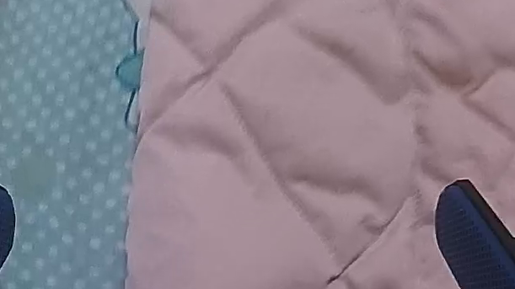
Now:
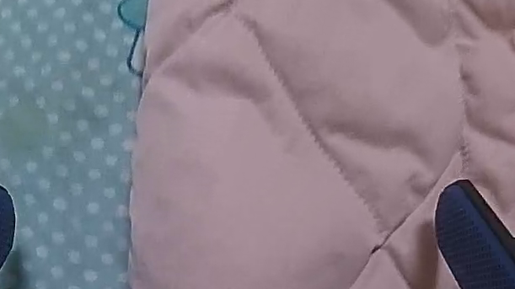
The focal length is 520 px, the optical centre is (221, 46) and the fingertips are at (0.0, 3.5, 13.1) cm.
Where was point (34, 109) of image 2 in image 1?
[44, 159]
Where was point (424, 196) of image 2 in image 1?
[380, 233]
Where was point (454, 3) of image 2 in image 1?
[412, 64]
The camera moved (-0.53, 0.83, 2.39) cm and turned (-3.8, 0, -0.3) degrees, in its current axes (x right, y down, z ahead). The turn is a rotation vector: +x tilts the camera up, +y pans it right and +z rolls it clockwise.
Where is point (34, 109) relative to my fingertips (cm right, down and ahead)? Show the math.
Same point in image 1: (44, 159)
Lens distortion: too large to triangulate
Estimated depth ≈ 13.9 cm
Right of the camera ≈ -5.3 cm
Down from the camera ≈ 1.8 cm
Offset = (right, down, depth) - fingertips = (-5.3, 1.8, 13.9) - (0.0, 3.5, 13.1) = (-5.3, -1.7, 0.8) cm
Would closing now pinch that exact spot? no
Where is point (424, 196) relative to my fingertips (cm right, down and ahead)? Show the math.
Same point in image 1: (380, 233)
Lens distortion: too large to triangulate
Estimated depth ≈ 11.8 cm
Right of the camera ≈ 5.0 cm
Down from the camera ≈ 3.7 cm
Offset = (right, down, depth) - fingertips = (5.0, 3.7, 11.8) - (0.0, 3.5, 13.1) = (5.0, 0.2, -1.3) cm
Would closing now pinch that exact spot? no
